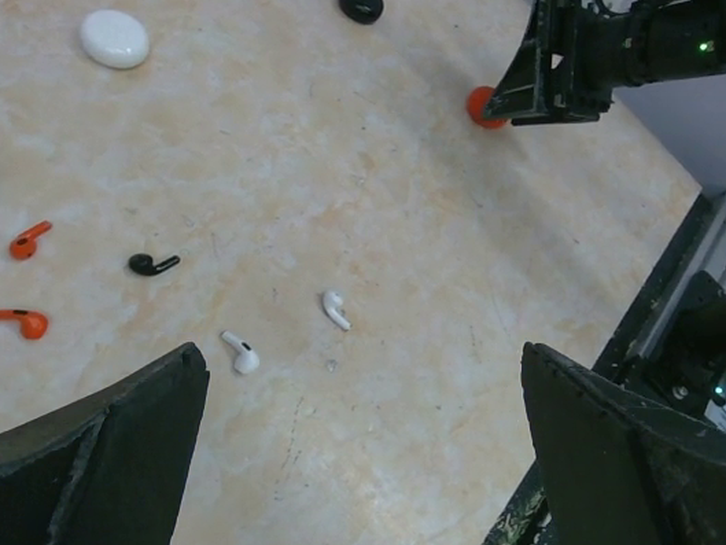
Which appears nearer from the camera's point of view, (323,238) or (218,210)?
(218,210)

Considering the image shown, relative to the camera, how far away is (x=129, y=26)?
41.7 cm

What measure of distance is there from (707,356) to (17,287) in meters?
0.588

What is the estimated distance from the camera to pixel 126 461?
0.099 m

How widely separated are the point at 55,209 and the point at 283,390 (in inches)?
7.53

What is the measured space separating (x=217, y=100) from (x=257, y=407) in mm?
254

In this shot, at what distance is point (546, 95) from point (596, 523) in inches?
17.23

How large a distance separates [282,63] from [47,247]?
0.876ft

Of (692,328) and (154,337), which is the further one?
(692,328)

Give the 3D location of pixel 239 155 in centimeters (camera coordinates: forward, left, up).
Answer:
(42.9, 9.8, 9.3)

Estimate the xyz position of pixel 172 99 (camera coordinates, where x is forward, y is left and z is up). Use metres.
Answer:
(0.427, 0.151, 0.137)

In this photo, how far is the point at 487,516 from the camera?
0.379 metres

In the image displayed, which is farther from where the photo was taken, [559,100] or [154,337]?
[559,100]

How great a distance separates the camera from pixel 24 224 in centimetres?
33.7

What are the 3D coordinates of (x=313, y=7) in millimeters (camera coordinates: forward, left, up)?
(548, 50, 268)

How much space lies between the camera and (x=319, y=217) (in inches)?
17.10

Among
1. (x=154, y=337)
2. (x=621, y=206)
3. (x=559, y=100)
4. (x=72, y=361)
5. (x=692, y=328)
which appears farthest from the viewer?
(x=621, y=206)

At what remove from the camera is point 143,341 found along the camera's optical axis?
33.6cm

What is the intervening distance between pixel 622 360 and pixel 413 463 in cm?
26.1

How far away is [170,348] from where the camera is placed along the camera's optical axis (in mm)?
341

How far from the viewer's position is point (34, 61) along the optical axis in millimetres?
392

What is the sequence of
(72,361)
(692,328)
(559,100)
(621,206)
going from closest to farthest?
(72,361) → (559,100) → (692,328) → (621,206)

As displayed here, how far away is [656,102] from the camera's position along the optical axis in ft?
2.428
